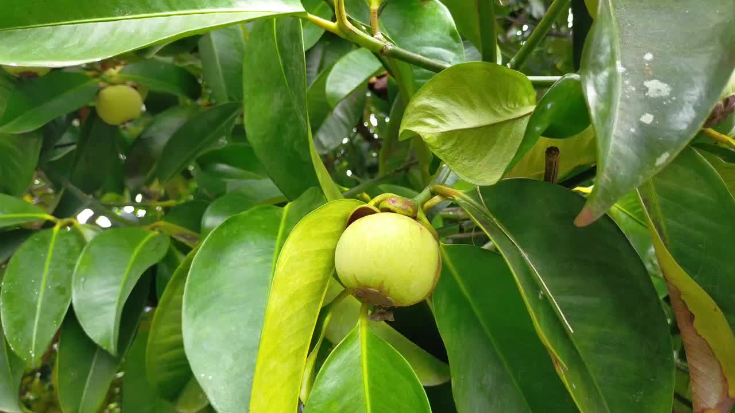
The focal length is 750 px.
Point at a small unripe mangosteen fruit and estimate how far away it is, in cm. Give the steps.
Location: (388, 260)
Edge pixels: (336, 248), (438, 271)
Apparent size = sqrt((438 - 336)^2 + (271 - 248)^2) = 105 px
Real size ≈ 4.8 cm
Distance = focal length * real size / apparent size = 750 * 4.8 / 105 = 34.3 cm
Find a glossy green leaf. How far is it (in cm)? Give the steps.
Location: (228, 283)
Edge pixels: (211, 402), (264, 206)
Apparent size = sqrt((264 - 211)^2 + (402 - 206)^2) = 203 px
Real size ≈ 10.2 cm
Distance = focal length * real size / apparent size = 750 * 10.2 / 203 = 37.7 cm
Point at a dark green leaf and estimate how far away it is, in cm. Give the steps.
Location: (280, 108)
Edge pixels: (265, 20), (294, 198)
Apparent size = sqrt((294 - 265)^2 + (198 - 20)^2) = 180 px
Real size ≈ 10.3 cm
Distance = focal length * real size / apparent size = 750 * 10.3 / 180 = 42.9 cm
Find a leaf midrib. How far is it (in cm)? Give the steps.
Location: (152, 15)
Edge pixels: (2, 28), (302, 11)
Apparent size = sqrt((302 - 2)^2 + (28 - 11)^2) = 300 px
Real size ≈ 15.1 cm
Distance = focal length * real size / apparent size = 750 * 15.1 / 300 = 37.8 cm
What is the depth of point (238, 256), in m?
0.396
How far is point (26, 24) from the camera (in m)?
0.372
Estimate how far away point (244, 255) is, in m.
0.397
